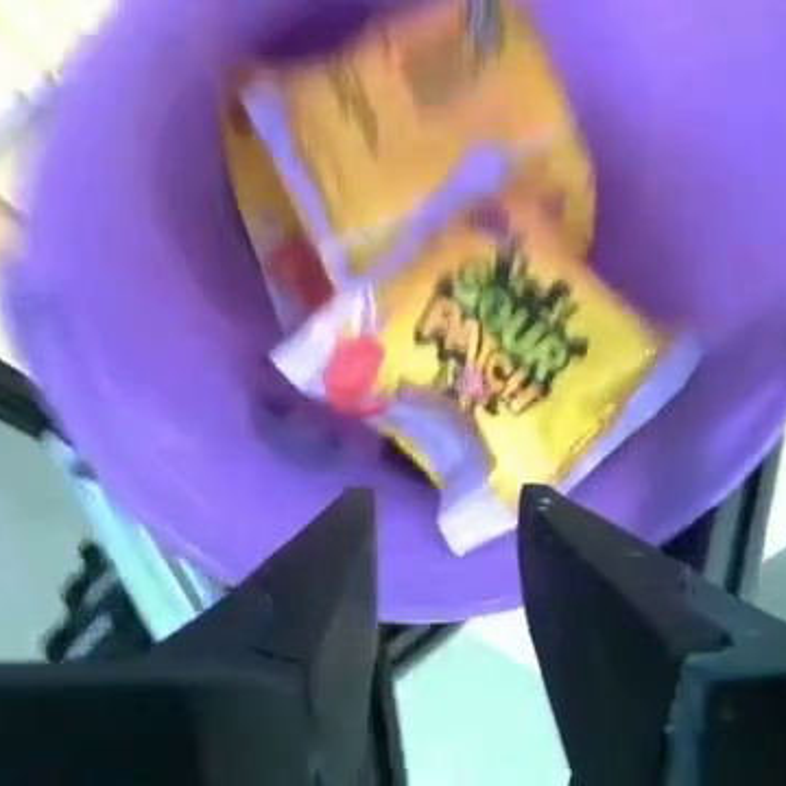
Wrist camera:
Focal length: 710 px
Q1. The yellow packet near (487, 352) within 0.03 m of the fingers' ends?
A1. no

